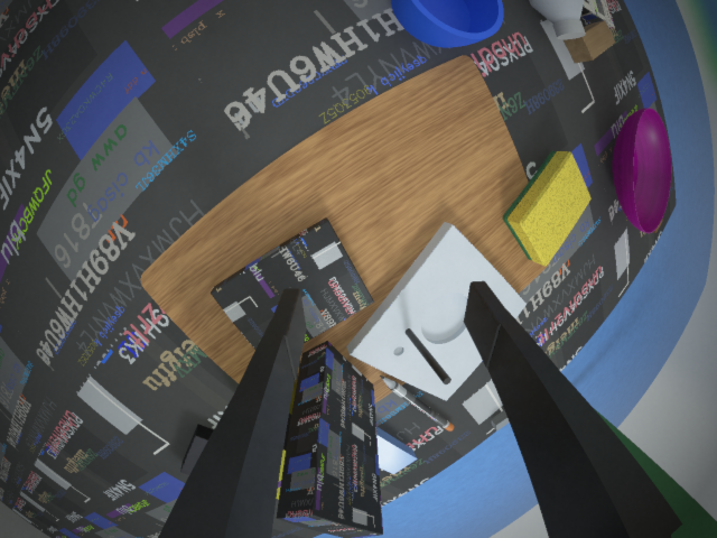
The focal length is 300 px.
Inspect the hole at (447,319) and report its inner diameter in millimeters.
48 millimetres

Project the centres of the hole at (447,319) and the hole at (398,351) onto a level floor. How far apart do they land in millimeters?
47 millimetres

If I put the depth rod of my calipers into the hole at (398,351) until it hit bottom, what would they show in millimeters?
4 millimetres

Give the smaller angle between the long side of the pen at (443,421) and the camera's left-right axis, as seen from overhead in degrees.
49 degrees

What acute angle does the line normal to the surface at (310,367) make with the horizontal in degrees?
0 degrees

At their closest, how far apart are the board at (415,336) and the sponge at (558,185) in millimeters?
34 millimetres

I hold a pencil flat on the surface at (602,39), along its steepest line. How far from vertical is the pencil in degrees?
90 degrees

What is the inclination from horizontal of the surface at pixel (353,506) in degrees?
74 degrees

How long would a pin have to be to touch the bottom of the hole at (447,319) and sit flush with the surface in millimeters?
6 millimetres

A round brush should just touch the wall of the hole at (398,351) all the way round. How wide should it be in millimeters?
9 millimetres

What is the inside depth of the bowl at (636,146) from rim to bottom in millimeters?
45 millimetres

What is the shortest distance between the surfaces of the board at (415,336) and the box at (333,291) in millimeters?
12 millimetres

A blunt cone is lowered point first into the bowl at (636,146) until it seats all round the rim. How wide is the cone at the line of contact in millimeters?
150 millimetres

